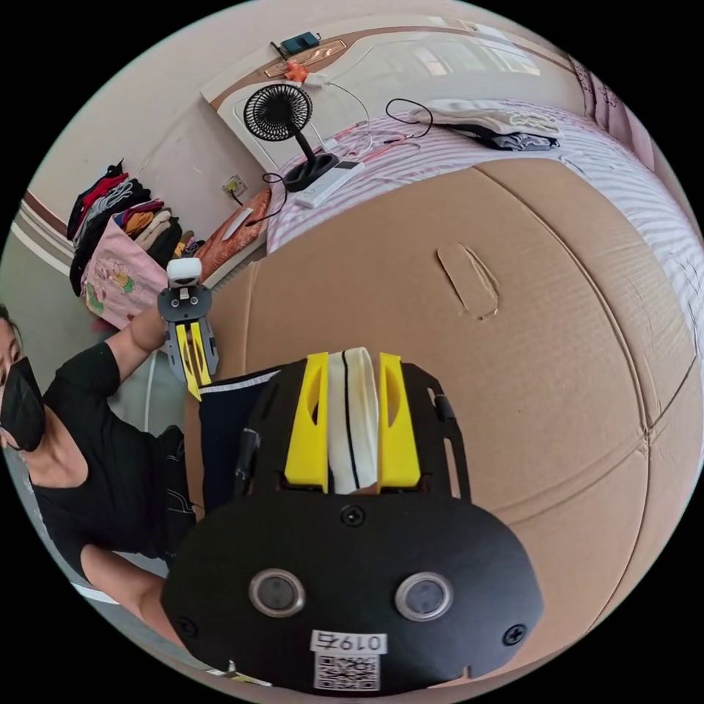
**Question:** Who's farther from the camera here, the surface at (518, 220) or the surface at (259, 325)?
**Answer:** surface at (259, 325)

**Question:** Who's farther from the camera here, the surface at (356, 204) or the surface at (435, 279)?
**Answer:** surface at (356, 204)

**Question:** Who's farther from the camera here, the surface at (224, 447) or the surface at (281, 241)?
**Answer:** surface at (281, 241)

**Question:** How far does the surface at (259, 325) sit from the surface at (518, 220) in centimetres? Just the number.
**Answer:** 57.3

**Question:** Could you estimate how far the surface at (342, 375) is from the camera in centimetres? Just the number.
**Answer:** 27.4

